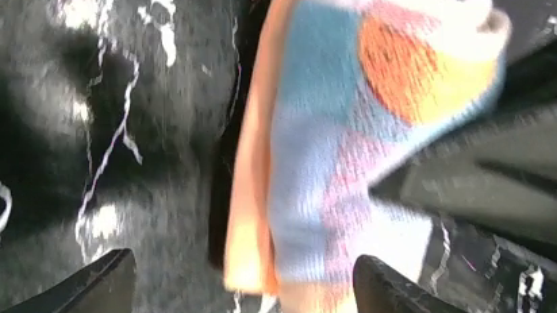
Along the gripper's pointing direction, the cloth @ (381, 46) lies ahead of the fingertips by 3 cm.
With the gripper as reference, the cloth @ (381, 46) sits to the right.
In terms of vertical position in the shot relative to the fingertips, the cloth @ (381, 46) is further up.
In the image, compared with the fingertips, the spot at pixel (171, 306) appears lower.
